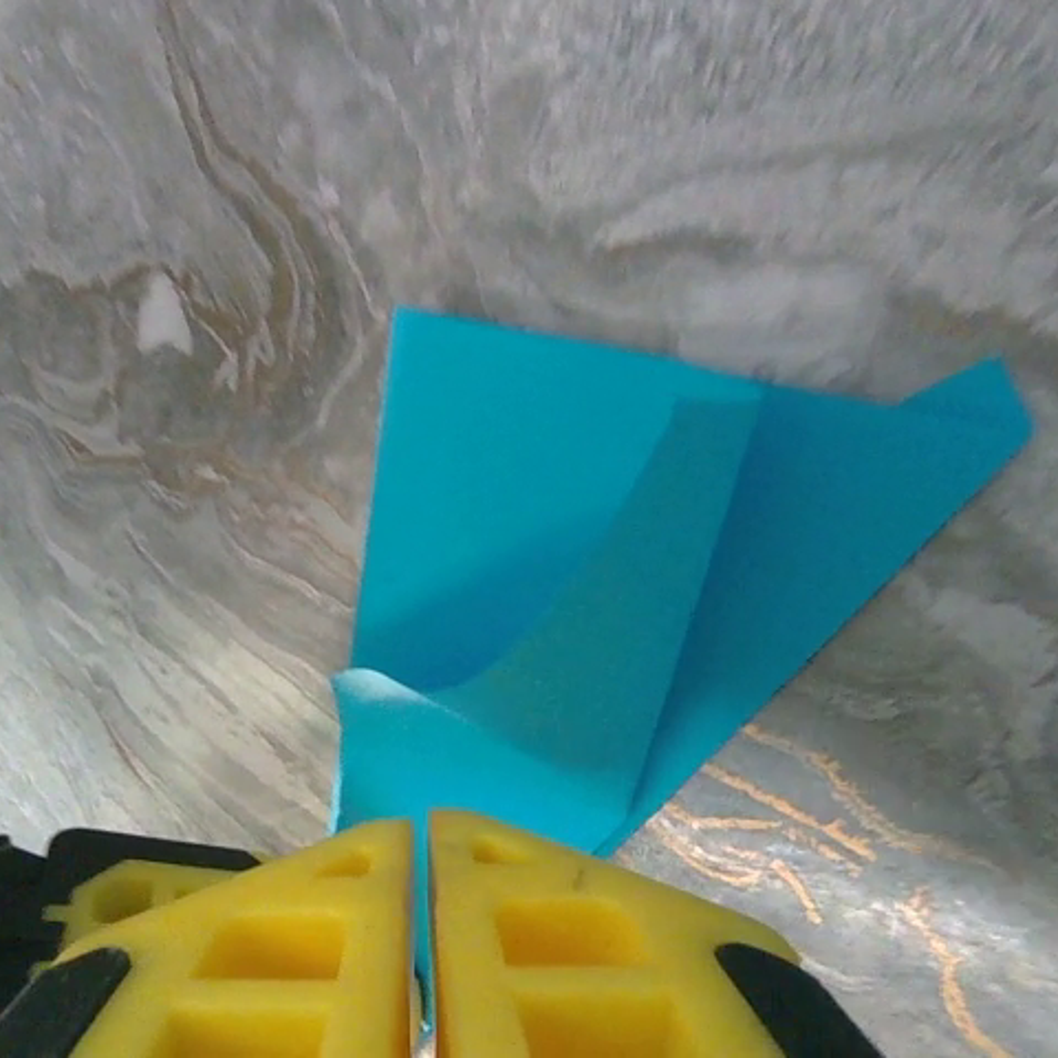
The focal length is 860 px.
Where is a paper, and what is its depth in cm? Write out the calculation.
Location: (618, 541)
Edges: (660, 806), (698, 369)
Apparent span = √((698 − 660)² + (806 − 369)²) = 439 px
Real span ≈ 6.1 cm
Distance from the camera = focal length × real span ÷ apparent span = 860 × 6.1 ÷ 439 = 11.9 cm
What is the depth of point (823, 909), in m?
0.11
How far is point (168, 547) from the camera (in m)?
0.20
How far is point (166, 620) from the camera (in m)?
0.20
